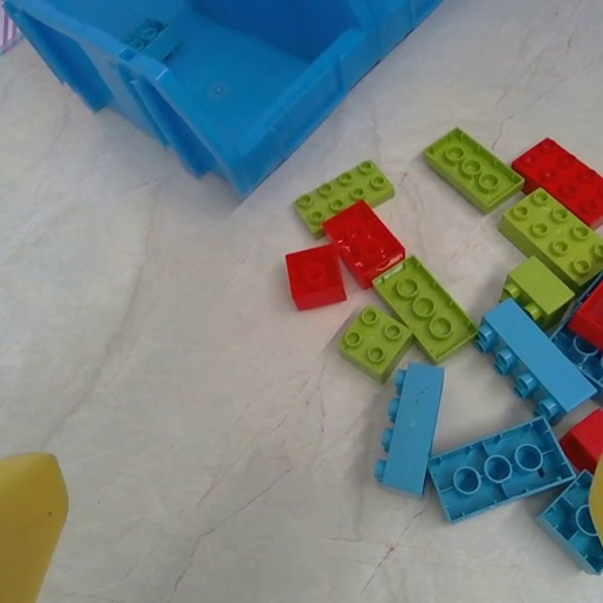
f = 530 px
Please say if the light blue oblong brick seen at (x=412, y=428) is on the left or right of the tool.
Right
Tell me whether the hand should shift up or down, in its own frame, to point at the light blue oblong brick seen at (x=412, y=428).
Down
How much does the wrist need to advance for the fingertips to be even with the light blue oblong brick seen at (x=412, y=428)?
134mm
